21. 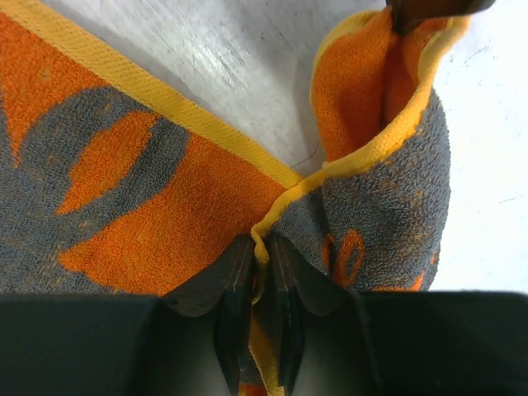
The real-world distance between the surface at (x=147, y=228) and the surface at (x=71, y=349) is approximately 11 centimeters.
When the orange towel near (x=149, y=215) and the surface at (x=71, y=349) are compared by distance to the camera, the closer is the surface at (x=71, y=349).
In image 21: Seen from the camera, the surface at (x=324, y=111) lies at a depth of 13 centimeters.
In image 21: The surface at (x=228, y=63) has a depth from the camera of 13 centimeters.
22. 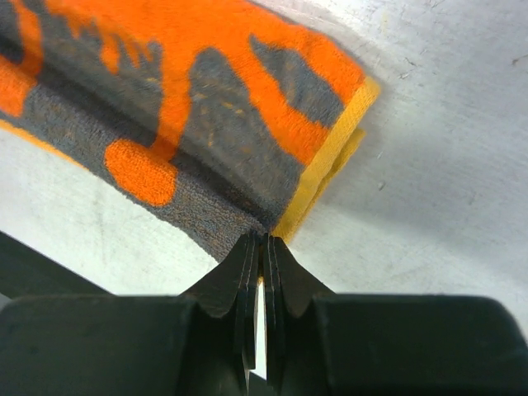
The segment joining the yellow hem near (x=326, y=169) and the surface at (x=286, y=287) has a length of 7 centimeters.
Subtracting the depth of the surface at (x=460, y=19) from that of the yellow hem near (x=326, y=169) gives 3 centimeters.
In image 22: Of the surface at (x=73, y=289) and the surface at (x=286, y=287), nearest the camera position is the surface at (x=286, y=287).
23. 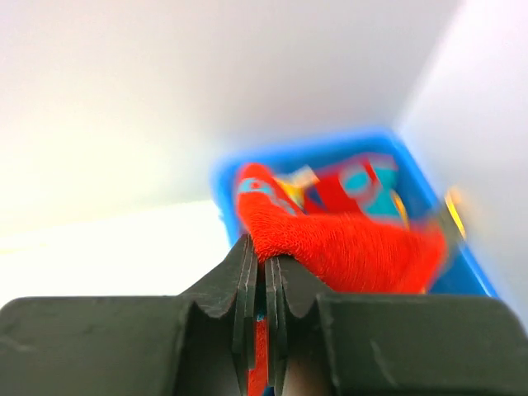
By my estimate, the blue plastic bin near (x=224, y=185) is 47 centimeters from the camera.
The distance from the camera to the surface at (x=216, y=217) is 59 centimeters.
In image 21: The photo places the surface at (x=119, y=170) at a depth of 12 centimeters.
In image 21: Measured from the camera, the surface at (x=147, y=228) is 13 centimeters away.
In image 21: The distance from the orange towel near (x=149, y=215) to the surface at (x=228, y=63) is 7 centimeters.
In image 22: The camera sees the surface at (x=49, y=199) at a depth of 26 centimeters.
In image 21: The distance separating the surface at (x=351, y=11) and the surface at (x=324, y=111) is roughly 5 centimeters.
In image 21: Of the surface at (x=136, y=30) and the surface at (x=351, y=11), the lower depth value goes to the surface at (x=136, y=30).
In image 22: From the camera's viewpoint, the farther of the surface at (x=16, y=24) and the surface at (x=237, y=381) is the surface at (x=16, y=24).
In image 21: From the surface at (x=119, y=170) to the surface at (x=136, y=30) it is 5 centimeters.
